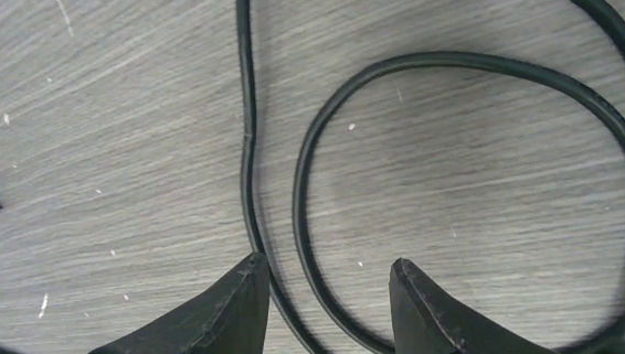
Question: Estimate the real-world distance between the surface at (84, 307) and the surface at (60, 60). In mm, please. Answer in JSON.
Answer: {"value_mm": 147}

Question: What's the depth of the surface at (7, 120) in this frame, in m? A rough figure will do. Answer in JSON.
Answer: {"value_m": 0.29}

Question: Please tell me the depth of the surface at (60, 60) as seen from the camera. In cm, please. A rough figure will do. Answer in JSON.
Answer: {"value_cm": 25}

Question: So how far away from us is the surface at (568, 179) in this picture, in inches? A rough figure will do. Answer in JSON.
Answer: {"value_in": 6}

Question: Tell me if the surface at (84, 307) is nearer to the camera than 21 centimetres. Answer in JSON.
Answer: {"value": false}

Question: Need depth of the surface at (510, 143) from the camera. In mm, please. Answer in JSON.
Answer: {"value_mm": 162}

